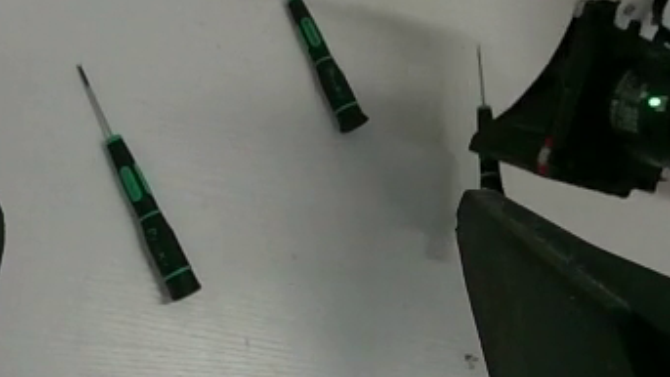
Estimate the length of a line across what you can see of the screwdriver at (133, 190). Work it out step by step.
Actual span ~ 12.5 cm
Edge pixels: (86, 94), (186, 295)
Span in the image = sqrt((186 - 86)**2 + (295 - 94)**2) = 225 px
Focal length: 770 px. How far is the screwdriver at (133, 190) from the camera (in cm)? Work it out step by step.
Depth = focal length * actual span / span in the image = 770 * 12.5 / 225 = 42.8 cm
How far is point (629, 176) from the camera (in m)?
0.377
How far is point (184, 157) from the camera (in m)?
0.440
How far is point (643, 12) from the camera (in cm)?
37.7
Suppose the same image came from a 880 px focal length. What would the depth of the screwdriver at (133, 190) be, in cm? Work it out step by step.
Depth = focal length * actual span / span in the image = 880 * 12.5 / 225 = 48.9 cm
